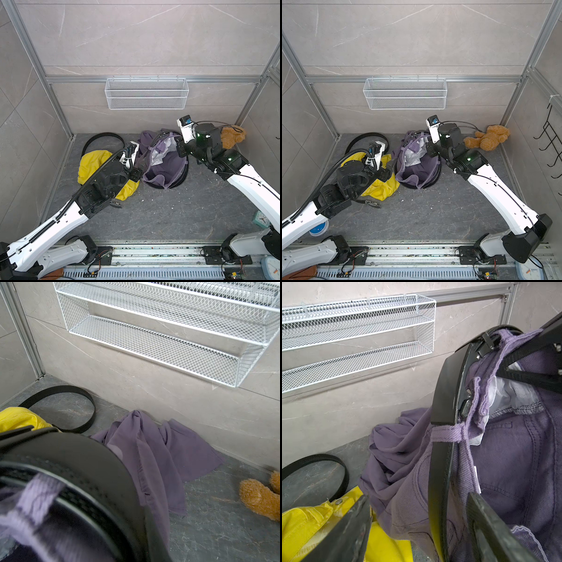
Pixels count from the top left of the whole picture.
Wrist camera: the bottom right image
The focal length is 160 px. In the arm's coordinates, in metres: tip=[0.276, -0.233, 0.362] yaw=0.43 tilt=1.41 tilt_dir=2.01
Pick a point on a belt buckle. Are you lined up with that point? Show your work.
Belt buckle: pixel (484, 344)
Going straight down, the gripper lands at: (424, 550)
Gap right in the picture ≈ 0.058 m
Gap up in the picture ≈ 0.089 m
Picture right, in the arm's axes = (cos(yaw), sin(yaw)) = (cos(0.43), sin(0.43)) = (0.909, 0.417)
Picture up, in the arm's axes = (-sin(yaw), cos(yaw)) = (-0.417, 0.909)
Move = gap right · picture right + gap up · picture up = 0.058 · (0.909, 0.417) + 0.089 · (-0.417, 0.909) = (0.016, 0.105) m
Target = tip + move = (0.276, -0.233) + (0.016, 0.105) = (0.292, -0.128) m
Length of the move = √(0.016² + 0.105²) = 0.106 m
Lined up (within 0.02 m)? 0.106 ≥ 0.02, so no
